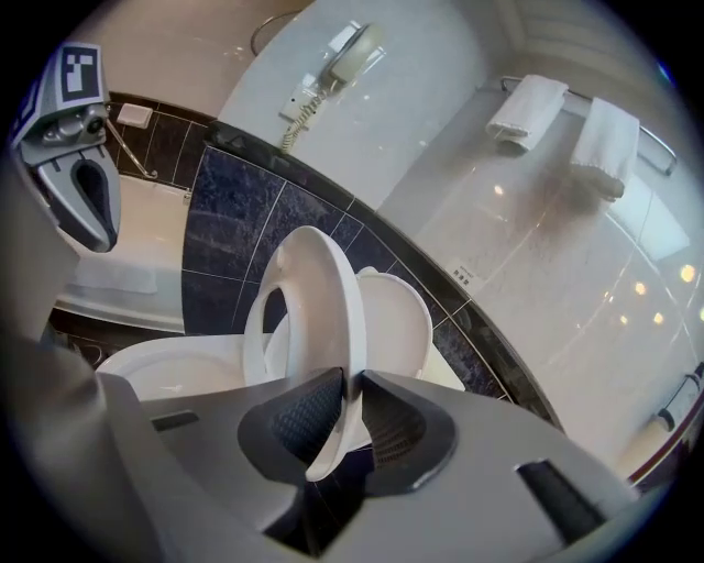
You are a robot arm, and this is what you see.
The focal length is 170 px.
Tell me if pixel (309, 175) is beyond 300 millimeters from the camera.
yes

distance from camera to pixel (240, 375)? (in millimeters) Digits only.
376

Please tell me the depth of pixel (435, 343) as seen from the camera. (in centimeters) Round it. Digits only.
40

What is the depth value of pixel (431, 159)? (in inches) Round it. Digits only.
18

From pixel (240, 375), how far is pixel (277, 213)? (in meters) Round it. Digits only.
0.49

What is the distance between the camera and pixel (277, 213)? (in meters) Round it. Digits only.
0.47

